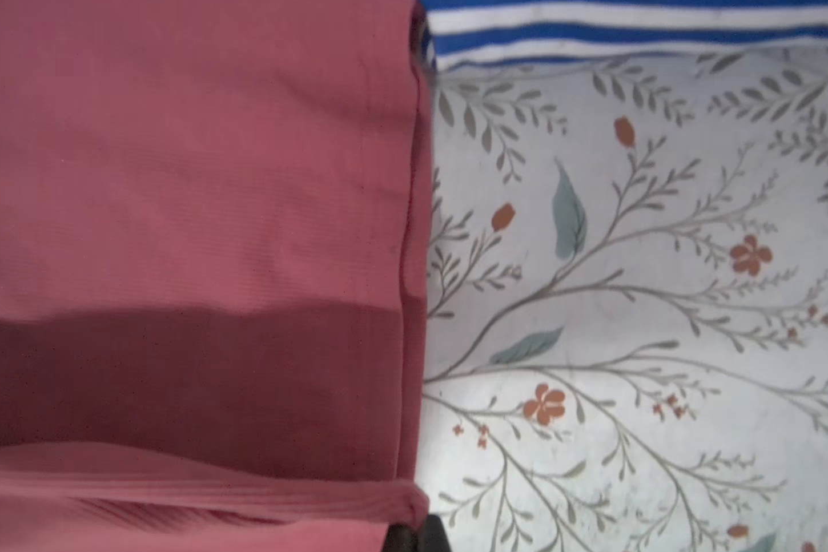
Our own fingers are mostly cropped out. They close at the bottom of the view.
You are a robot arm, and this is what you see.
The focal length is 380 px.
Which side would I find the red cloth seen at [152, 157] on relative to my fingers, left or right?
left

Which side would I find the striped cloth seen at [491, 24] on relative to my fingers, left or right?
right

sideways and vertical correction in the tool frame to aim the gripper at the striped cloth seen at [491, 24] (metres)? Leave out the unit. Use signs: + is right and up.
[0.022, 0.108]

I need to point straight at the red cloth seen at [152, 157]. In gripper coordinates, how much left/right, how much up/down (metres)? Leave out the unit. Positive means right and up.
[-0.086, 0.075]

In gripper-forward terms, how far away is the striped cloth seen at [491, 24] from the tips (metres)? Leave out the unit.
0.069

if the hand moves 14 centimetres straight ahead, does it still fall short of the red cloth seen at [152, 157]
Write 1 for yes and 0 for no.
0

